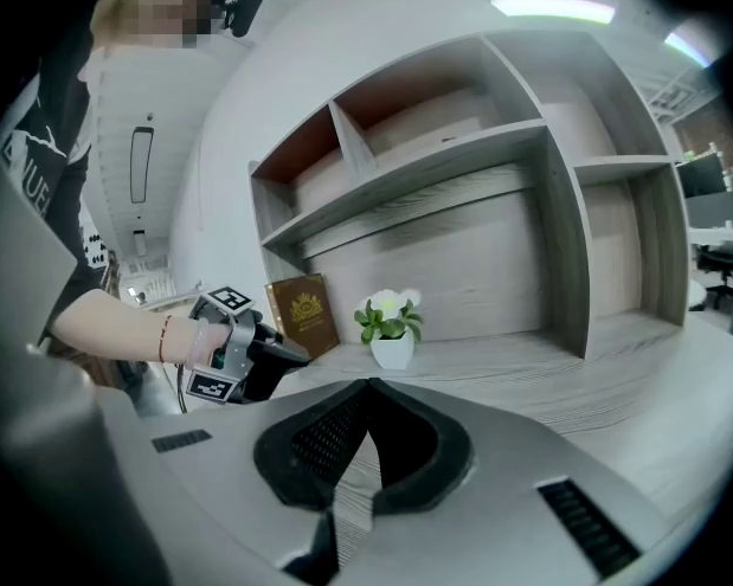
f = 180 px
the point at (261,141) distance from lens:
54.9 cm
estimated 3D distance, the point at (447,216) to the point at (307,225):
30.4 cm
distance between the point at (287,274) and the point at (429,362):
42.5 cm
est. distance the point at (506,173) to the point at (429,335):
37.4 cm
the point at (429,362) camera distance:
31.5 cm
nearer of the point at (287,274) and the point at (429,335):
the point at (429,335)
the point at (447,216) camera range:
32.5 cm
